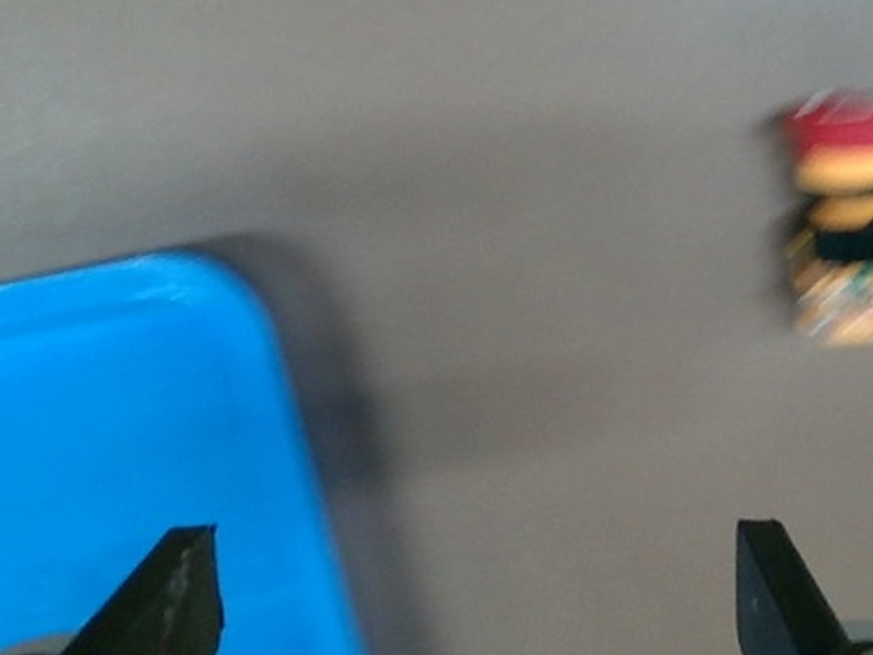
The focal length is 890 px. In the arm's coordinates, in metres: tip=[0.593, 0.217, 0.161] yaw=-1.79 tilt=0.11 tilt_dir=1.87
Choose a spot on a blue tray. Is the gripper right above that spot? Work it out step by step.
Blue tray: pixel (5, 441)
Spot straight below the gripper: (542, 303)
Gap right in the picture: about -0.214 m
Gap up in the picture: about -0.057 m
Picture right, in the arm's axes = (cos(yaw), sin(yaw)) = (cos(-1.79), sin(-1.79)) = (-0.217, -0.976)
Picture up, in the arm's axes = (-sin(yaw), cos(yaw)) = (0.976, -0.217)
Move = gap right * picture right + gap up * picture up = -0.214 * (-0.217, -0.976) + (-0.057) * (0.976, -0.217) = (-0.009, 0.221) m
Target = tip + move = (0.593, 0.217) + (-0.009, 0.221) = (0.584, 0.438) m
Length of the move = sqrt((-0.009)^2 + 0.221^2) = 0.221 m
Lined up (within 0.02 m)? 0.221 >= 0.02, so no
